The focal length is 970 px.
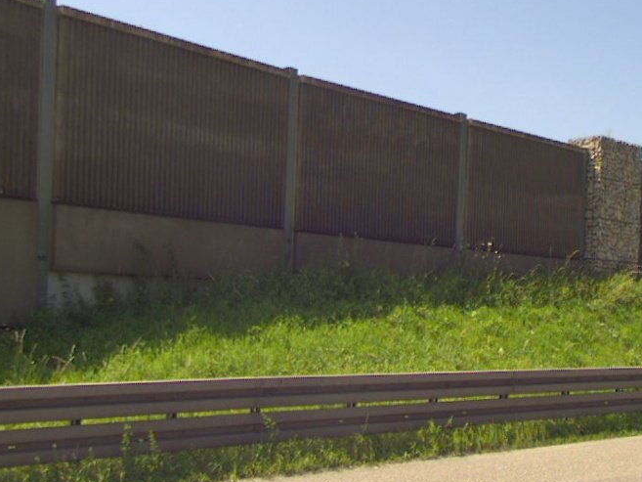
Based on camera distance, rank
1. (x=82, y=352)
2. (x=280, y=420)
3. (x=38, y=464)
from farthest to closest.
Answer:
(x=82, y=352) > (x=280, y=420) > (x=38, y=464)

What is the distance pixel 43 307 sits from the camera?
45.2 ft

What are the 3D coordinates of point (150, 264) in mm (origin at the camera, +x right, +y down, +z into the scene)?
(-2667, 367, 15333)

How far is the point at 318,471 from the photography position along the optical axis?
9.49m

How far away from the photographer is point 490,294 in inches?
763

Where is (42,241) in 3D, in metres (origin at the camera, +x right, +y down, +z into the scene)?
(-4.01, 0.01, 14.13)

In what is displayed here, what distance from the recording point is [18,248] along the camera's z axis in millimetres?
13677

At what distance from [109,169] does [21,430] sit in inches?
285

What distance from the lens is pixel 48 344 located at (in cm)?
1278

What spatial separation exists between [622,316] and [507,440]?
1127cm

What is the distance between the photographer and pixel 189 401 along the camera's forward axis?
361 inches

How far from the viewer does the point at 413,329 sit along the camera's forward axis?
54.9 ft

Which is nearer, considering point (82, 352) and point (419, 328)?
point (82, 352)

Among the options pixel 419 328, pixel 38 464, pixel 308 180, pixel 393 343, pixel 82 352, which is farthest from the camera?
pixel 308 180

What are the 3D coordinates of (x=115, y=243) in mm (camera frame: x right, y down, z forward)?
(-3121, 60, 14889)

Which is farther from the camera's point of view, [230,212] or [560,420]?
[230,212]

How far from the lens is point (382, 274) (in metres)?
17.9

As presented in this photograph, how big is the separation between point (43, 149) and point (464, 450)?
736 centimetres

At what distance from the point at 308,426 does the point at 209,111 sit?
7580 millimetres

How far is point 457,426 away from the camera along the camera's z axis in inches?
446

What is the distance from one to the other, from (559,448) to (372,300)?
20.3ft

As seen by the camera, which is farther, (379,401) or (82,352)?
(82,352)

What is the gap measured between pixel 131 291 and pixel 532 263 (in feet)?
36.0
